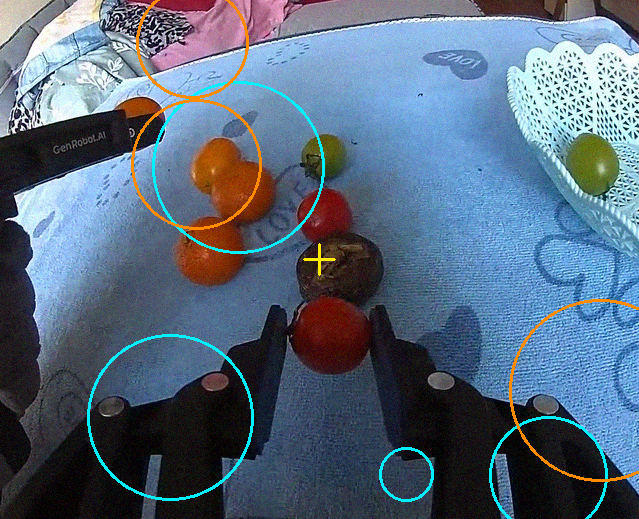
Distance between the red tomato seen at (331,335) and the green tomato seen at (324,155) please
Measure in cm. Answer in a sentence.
My estimate is 12.9 centimetres.

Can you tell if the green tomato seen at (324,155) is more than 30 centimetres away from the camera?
no

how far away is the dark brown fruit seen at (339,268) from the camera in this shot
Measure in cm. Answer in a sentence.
The depth is 15.4 centimetres.

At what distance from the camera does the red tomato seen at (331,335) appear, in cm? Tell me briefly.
11.0 centimetres, roughly.

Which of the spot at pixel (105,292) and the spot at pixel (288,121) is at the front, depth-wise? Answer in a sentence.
The spot at pixel (105,292) is nearer.

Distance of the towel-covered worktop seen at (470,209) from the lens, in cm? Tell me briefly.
Depth: 18.0 centimetres.

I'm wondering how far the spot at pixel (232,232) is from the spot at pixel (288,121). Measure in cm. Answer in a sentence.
It's about 13.4 centimetres.

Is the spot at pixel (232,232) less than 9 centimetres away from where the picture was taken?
no

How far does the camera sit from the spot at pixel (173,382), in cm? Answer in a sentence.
The camera is 16.2 centimetres from the spot at pixel (173,382).

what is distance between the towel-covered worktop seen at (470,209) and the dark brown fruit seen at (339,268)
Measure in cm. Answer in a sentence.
I get 8.5 centimetres.

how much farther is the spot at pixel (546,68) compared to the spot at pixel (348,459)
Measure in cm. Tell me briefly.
4.7 centimetres behind.

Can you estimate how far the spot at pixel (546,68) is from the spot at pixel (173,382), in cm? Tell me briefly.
Roughly 29.7 centimetres in a straight line.

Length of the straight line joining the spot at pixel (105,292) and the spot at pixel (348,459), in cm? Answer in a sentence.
It's about 18.5 centimetres.

